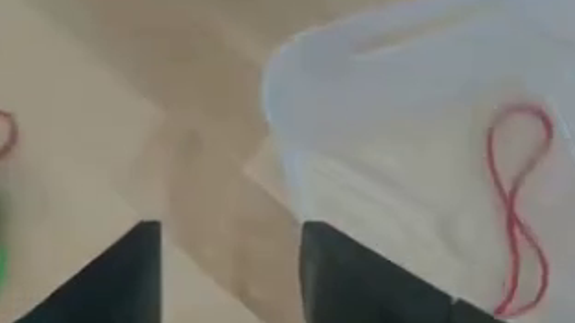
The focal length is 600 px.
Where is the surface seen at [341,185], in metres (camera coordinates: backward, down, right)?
(-0.294, 0.011, 0.024)

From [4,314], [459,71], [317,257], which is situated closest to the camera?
[317,257]

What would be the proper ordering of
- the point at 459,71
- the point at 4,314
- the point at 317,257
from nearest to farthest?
the point at 317,257 < the point at 4,314 < the point at 459,71

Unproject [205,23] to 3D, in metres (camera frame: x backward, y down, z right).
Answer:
(-0.318, -0.074, -0.044)

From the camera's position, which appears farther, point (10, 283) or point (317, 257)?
point (10, 283)

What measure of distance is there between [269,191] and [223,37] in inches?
3.36

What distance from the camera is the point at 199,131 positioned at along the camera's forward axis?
302 millimetres

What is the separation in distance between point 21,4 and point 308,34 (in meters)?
0.163

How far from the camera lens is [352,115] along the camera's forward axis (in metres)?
0.303

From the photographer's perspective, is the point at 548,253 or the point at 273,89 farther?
the point at 273,89

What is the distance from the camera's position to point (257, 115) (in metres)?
0.304

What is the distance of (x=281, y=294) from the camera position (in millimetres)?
281

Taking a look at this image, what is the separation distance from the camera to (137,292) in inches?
3.09

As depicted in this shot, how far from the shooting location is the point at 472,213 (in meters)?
0.290

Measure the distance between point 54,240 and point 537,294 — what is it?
0.725 ft

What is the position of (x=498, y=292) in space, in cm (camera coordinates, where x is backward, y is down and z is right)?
(-28.1, 5.6, 8.8)

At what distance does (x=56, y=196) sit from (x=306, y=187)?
0.414ft

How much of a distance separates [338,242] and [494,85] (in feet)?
0.756

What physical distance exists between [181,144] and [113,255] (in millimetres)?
217

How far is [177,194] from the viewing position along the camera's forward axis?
29.3 centimetres

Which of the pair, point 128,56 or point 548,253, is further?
point 128,56

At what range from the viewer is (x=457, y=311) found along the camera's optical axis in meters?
0.077

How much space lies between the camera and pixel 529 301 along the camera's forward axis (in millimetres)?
280
